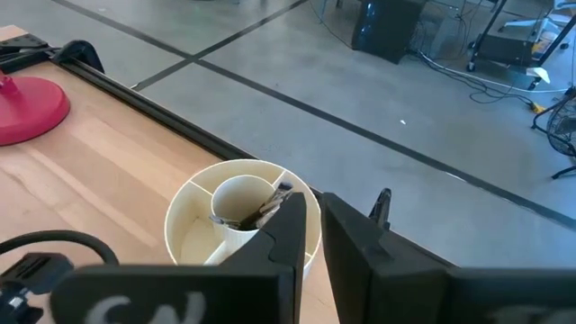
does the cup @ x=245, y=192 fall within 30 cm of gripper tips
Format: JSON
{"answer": true}

